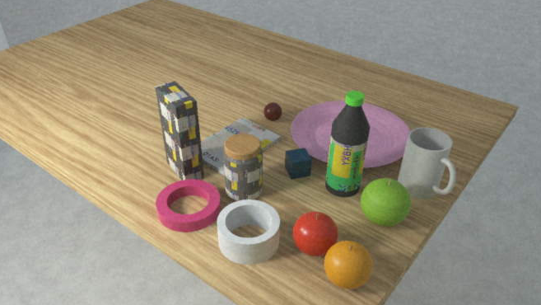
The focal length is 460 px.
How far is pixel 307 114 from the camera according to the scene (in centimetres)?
106.7

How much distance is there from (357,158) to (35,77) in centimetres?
92.1

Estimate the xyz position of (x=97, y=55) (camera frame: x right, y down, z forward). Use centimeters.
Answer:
(-50.6, -28.3, 135.2)

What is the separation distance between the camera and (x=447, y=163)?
0.80 metres

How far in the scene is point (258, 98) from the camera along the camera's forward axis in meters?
1.16

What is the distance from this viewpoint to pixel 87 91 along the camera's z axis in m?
1.18

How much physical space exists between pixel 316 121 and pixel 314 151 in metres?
0.12

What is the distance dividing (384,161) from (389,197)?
18.0 centimetres

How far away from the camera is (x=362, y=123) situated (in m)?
0.78

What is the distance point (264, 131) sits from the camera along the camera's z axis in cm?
102.3

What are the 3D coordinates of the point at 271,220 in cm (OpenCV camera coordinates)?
(0.2, 11.2, 75.5)

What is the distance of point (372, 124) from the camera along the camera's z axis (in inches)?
41.74

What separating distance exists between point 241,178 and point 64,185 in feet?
4.48

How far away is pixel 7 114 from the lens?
3.562ft

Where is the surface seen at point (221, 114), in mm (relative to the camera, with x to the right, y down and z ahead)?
(-115, -91, 1098)

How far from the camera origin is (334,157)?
82.5 centimetres
